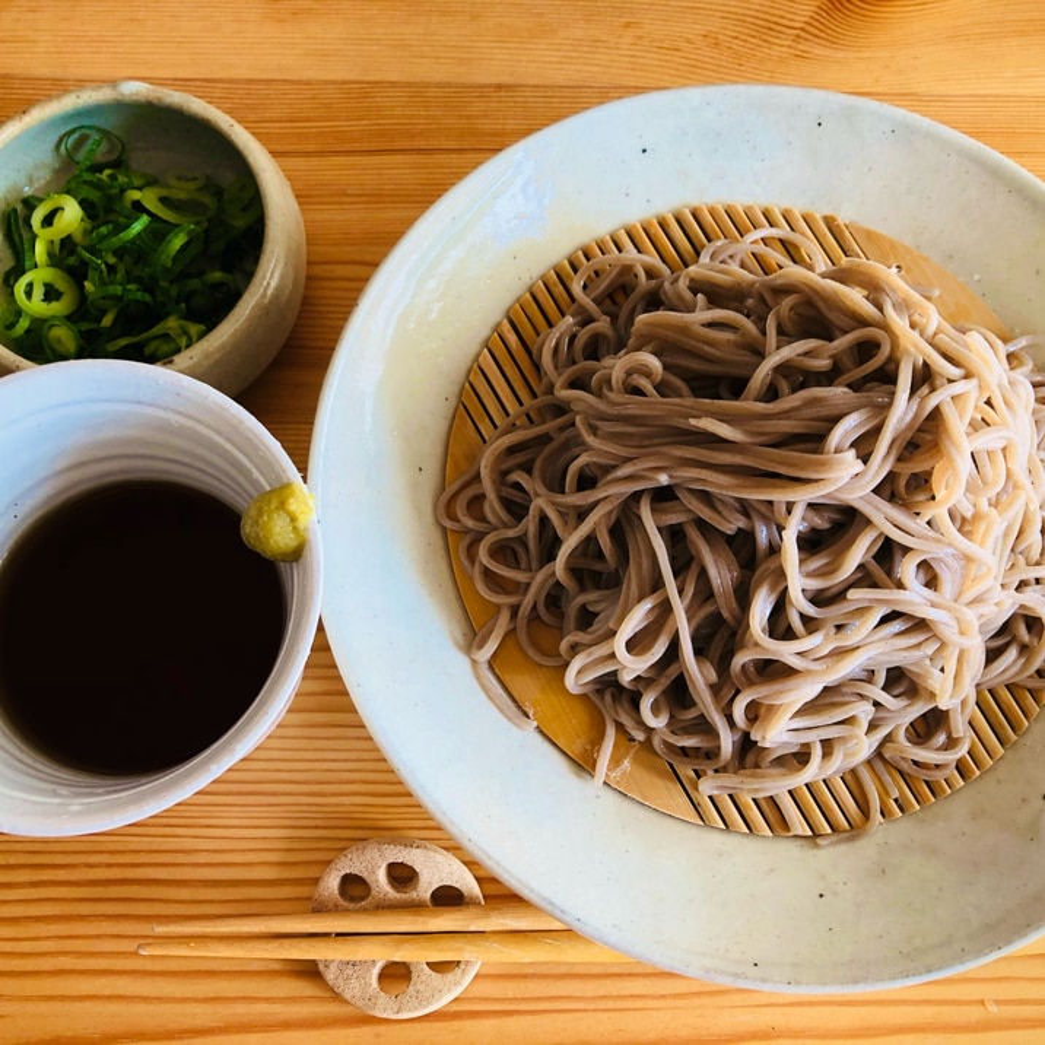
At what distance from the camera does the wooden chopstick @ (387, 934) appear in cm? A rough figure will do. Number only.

37

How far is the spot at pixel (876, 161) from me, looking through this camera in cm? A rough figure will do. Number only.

42

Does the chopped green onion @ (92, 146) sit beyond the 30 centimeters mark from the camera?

yep

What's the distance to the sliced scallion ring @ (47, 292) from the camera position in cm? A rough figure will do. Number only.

39

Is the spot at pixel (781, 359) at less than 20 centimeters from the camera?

nope

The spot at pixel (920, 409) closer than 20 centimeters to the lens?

nope

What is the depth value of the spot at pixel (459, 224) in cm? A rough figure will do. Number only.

39

